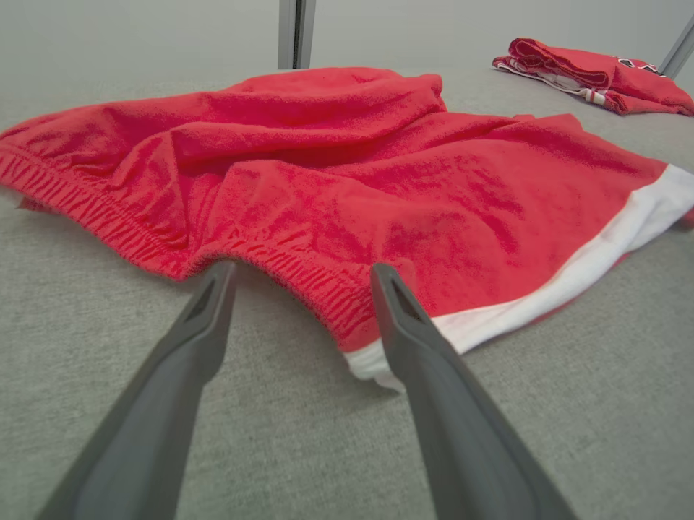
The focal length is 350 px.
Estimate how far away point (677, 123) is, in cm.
39.6
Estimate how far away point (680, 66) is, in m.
0.85
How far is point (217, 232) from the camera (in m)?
0.16
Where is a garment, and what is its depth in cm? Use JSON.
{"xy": [313, 174], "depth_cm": 18.4}
